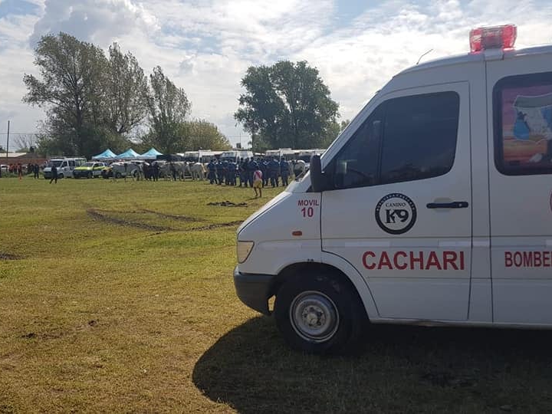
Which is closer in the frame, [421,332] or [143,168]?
[421,332]

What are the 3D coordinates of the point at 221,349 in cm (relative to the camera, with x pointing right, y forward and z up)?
(-51, 552, -136)

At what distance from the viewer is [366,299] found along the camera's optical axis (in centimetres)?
491

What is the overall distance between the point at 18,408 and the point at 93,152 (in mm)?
69258

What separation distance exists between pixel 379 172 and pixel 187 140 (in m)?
74.6

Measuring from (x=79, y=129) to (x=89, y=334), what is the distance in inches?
2677

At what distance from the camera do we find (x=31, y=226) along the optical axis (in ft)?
52.8

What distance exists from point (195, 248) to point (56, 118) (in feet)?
209

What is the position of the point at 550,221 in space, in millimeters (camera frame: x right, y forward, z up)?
(2091, 4371, -114)

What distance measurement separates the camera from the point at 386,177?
189 inches

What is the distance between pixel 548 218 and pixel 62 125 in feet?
235

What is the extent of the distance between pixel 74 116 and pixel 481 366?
70.9 metres

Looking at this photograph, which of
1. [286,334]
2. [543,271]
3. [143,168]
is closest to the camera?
[543,271]

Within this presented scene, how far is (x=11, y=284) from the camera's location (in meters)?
8.59

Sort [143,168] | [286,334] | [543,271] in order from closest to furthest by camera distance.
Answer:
[543,271] < [286,334] < [143,168]

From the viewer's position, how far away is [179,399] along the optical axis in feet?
14.6

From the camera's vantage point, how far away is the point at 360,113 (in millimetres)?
4987

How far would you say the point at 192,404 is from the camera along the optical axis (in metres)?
4.38

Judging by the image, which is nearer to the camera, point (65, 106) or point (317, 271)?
point (317, 271)

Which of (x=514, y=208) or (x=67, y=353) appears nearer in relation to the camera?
(x=514, y=208)

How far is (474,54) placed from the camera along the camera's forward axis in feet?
15.3

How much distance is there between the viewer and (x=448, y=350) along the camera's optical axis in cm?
526

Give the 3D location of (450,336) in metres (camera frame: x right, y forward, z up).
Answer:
(1.71, 5.65, -1.27)
